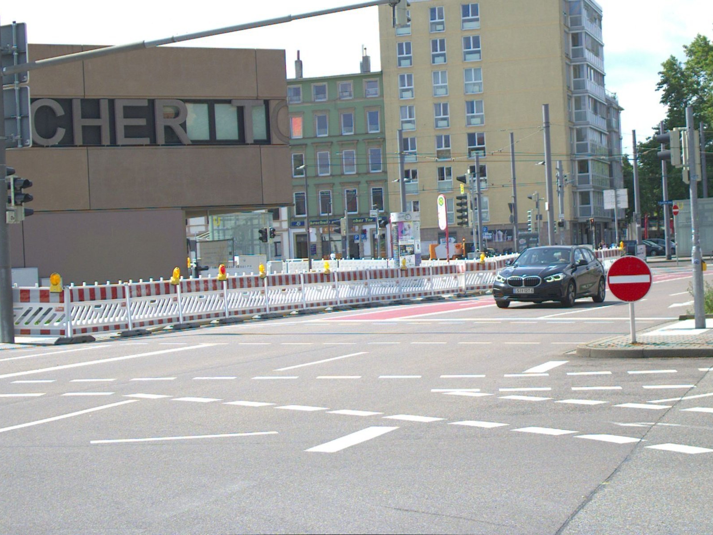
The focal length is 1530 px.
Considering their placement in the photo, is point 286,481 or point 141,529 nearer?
point 141,529

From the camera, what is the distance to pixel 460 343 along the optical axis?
22.7 metres

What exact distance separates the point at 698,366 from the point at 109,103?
2874 cm

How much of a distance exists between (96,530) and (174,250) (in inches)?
1434

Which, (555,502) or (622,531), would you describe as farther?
(555,502)

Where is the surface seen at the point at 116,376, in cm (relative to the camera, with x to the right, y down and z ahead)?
(-285, 129, 1813)

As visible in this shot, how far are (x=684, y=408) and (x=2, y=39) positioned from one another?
18.9 metres

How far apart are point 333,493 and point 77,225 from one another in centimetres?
3452

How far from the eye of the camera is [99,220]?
43.1 metres

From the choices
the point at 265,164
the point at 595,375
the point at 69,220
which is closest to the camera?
the point at 595,375

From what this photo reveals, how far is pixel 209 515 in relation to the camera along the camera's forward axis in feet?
28.7

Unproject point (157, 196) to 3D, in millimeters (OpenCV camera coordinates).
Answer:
(-5743, -2022, 44015)

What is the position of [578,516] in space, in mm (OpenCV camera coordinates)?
(1226, 1367, 8439)

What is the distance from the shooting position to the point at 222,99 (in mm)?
45286

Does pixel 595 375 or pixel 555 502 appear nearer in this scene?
pixel 555 502

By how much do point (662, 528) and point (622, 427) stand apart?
14.0ft

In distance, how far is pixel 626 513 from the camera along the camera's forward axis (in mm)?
8459

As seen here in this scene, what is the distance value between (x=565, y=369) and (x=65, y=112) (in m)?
27.8

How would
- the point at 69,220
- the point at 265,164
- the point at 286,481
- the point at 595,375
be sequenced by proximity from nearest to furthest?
1. the point at 286,481
2. the point at 595,375
3. the point at 69,220
4. the point at 265,164

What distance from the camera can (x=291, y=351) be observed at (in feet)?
72.1

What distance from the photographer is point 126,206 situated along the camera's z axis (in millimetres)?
43558

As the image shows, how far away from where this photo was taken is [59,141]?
42430 millimetres

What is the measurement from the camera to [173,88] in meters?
44.3
